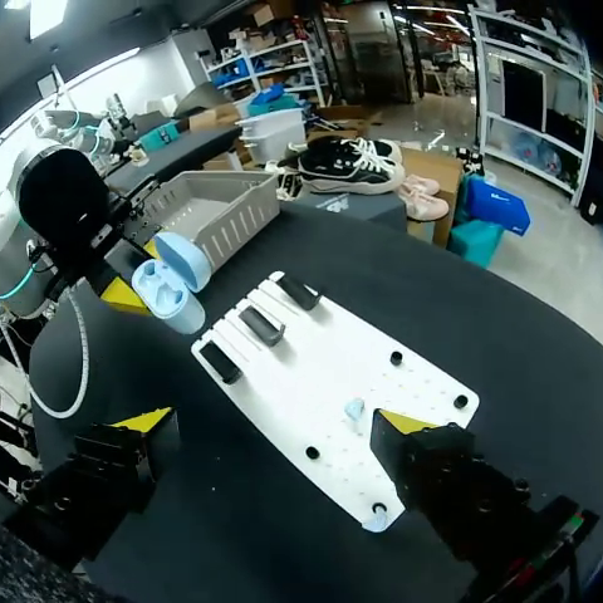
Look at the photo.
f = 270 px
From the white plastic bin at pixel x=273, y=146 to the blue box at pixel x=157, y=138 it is 1000 mm.
